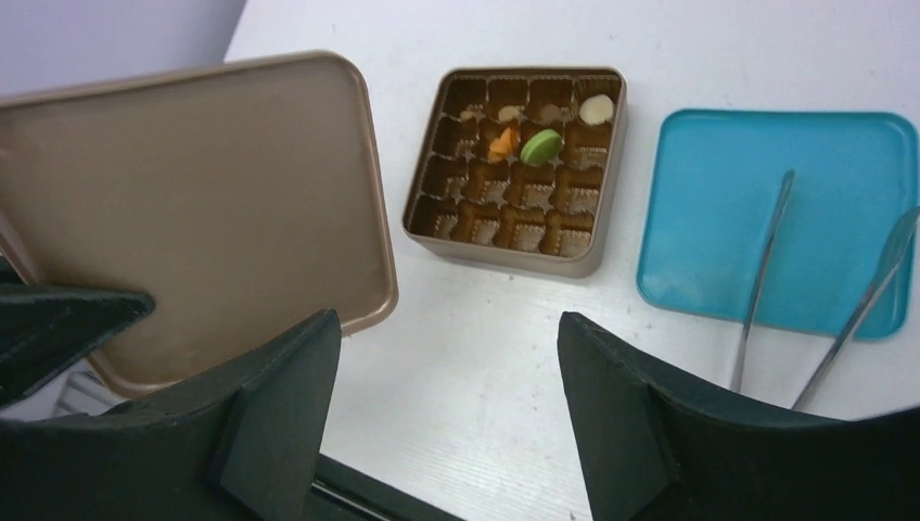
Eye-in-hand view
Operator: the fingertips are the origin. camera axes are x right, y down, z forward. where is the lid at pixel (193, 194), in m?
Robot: (-0.134, -0.052, 0.094)
